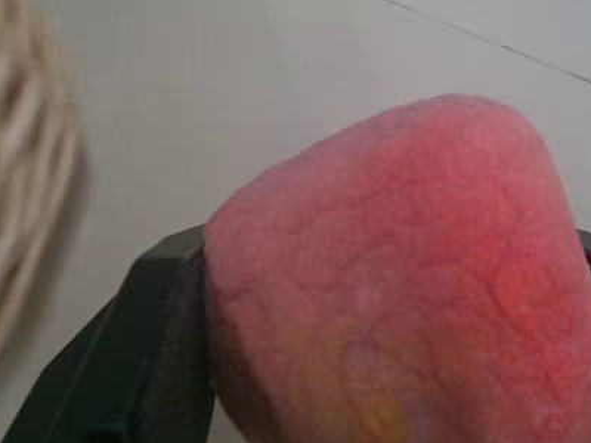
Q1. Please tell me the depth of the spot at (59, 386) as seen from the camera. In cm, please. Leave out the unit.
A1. 6.5

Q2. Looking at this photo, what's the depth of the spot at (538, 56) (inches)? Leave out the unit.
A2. 6.4

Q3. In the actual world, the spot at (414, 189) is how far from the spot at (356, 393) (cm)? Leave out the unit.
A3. 2.3

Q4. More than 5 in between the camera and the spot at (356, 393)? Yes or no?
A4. no

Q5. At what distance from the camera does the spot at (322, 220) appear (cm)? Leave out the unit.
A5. 7.0

